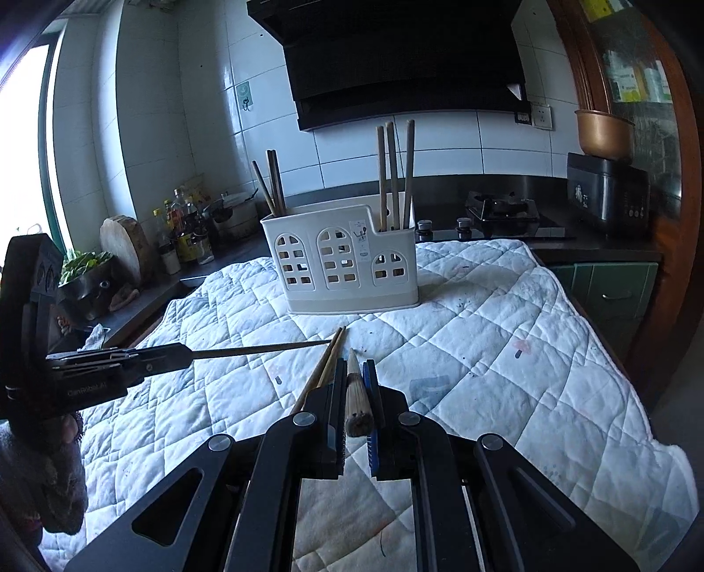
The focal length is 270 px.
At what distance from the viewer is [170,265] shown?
33.16 inches

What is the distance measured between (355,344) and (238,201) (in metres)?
0.924

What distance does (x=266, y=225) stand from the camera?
33.5 centimetres

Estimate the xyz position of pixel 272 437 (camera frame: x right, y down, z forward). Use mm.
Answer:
(-22, 39, 67)

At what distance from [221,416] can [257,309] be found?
0.701 feet

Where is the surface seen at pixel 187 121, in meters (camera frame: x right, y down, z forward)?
(-0.842, -0.919, 0.979)

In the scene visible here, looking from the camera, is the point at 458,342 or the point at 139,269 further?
the point at 139,269

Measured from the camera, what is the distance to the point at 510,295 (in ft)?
1.097

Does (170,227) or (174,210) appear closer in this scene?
(174,210)

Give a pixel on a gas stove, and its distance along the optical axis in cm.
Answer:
[502, 211], 70.1 cm

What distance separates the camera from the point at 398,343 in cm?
30.1

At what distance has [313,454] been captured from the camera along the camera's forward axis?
0.221ft

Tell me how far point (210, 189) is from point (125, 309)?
30.82 inches

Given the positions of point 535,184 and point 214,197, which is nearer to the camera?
point 535,184

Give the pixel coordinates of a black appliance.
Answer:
(606, 193)

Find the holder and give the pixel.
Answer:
[347,260]

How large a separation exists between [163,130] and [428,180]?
4.026 feet

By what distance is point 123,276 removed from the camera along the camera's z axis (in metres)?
0.760

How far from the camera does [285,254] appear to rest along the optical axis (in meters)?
0.352

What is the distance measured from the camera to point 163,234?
881mm
